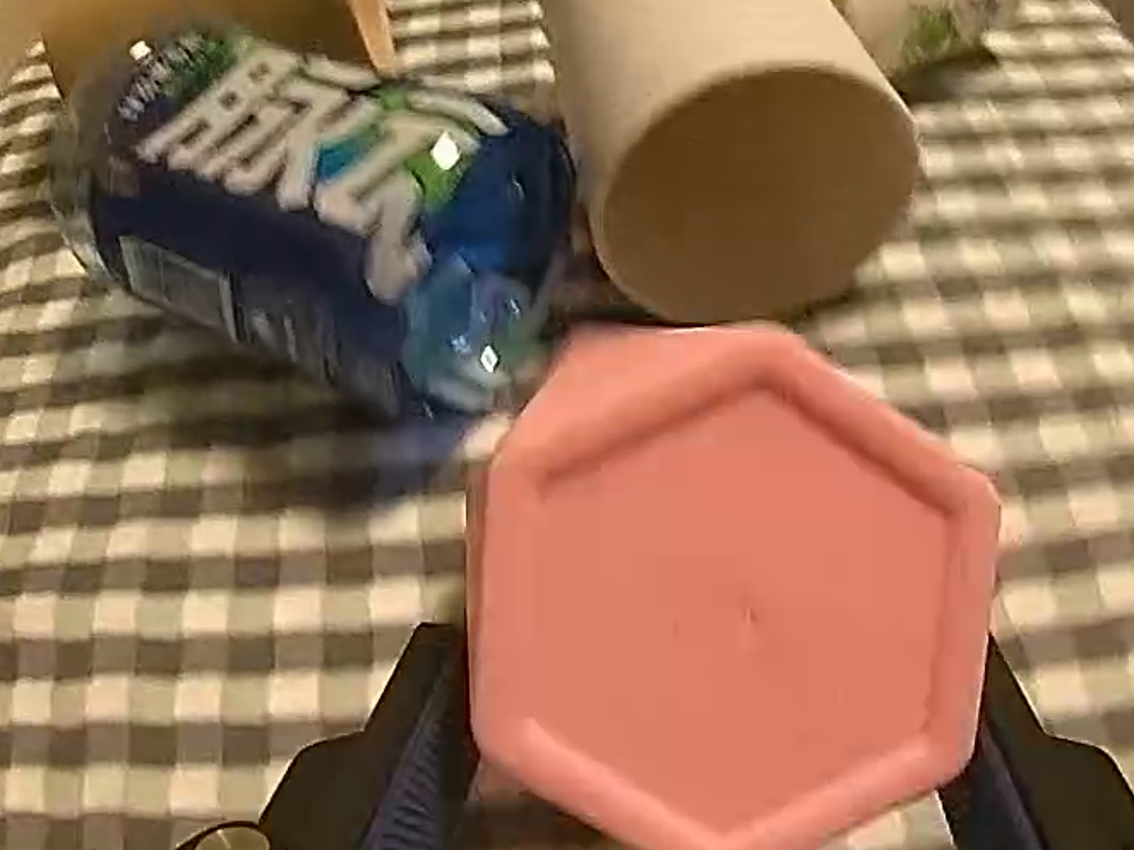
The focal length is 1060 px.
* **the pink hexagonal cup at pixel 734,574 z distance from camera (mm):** 89
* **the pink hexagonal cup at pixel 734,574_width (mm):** 49
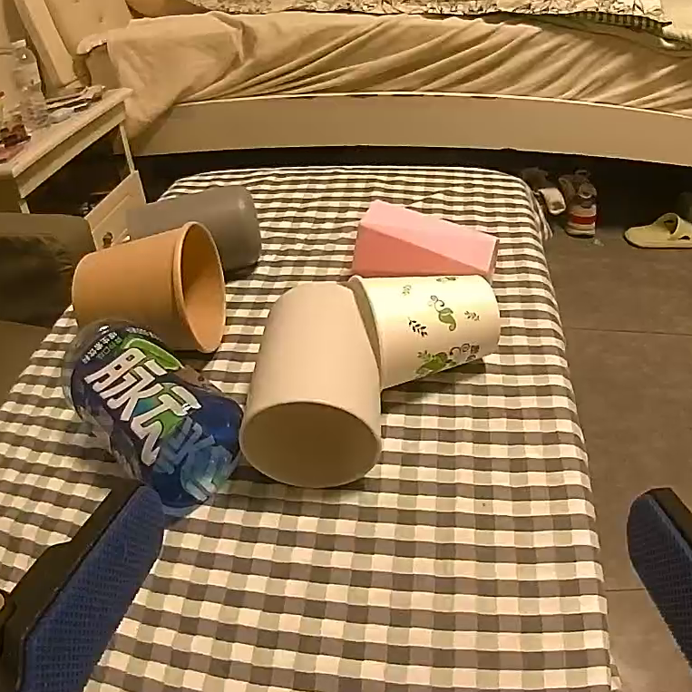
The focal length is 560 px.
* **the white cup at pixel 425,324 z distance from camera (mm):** 315
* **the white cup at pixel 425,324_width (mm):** 57
